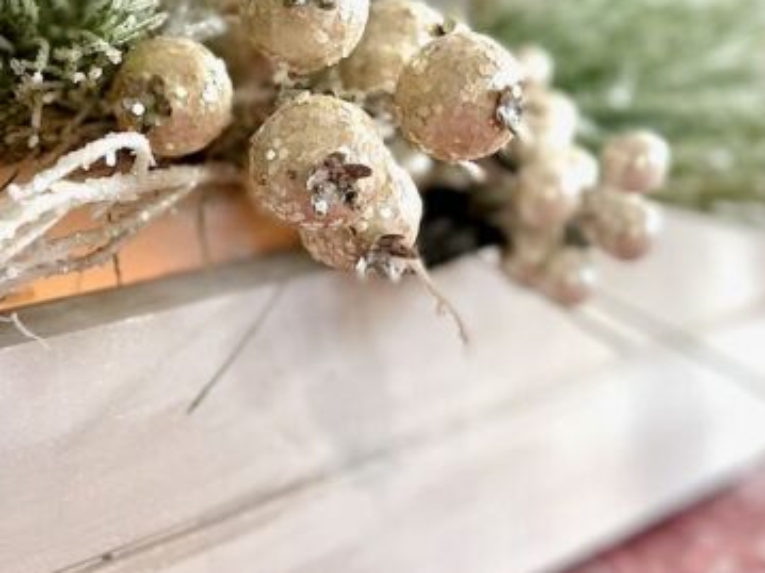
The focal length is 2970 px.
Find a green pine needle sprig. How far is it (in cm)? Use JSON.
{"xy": [22, 7], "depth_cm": 50.4}
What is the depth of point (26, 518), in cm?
49.4
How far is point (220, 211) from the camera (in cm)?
54.8
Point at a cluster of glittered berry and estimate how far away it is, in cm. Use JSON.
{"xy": [376, 107], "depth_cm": 52.5}
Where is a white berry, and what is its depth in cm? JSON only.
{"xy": [305, 5], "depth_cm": 48.7}
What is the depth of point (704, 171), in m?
0.638
